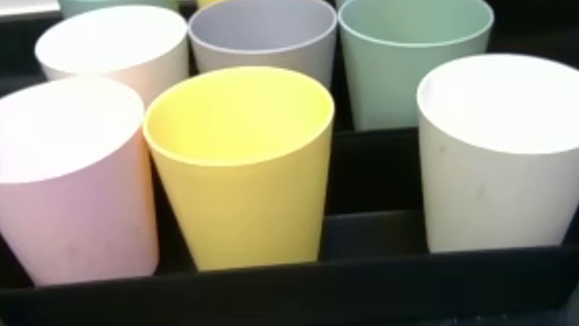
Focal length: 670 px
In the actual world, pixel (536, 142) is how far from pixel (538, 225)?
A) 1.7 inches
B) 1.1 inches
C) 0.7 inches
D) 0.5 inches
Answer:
A)
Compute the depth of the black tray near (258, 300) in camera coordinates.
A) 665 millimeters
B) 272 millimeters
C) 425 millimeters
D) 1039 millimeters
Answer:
B)
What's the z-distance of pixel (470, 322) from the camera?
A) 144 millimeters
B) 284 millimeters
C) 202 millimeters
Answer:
B)
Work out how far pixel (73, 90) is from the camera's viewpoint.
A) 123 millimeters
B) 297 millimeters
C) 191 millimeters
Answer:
B)
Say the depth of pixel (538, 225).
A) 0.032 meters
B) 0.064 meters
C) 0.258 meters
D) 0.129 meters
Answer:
C)
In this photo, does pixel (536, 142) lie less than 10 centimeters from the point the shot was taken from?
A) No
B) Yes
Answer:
A)
